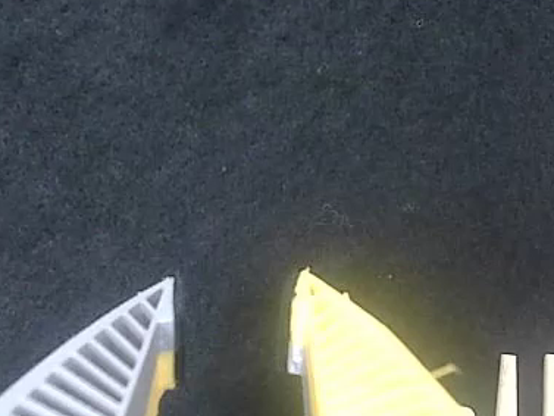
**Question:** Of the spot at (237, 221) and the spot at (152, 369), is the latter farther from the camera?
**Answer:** no

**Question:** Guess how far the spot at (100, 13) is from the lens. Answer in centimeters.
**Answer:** 17.4 centimetres

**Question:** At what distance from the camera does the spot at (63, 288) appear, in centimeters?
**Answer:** 16.3 centimetres

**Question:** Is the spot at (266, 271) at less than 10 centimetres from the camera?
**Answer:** no

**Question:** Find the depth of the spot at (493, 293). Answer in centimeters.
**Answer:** 18.4 centimetres

